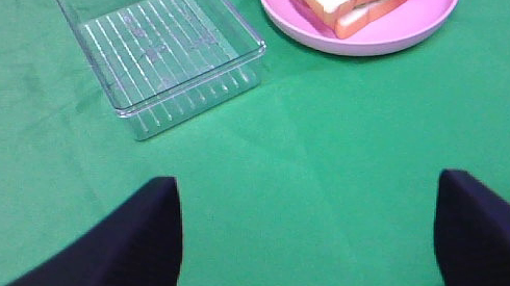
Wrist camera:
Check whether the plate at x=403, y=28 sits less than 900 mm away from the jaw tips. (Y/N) Y
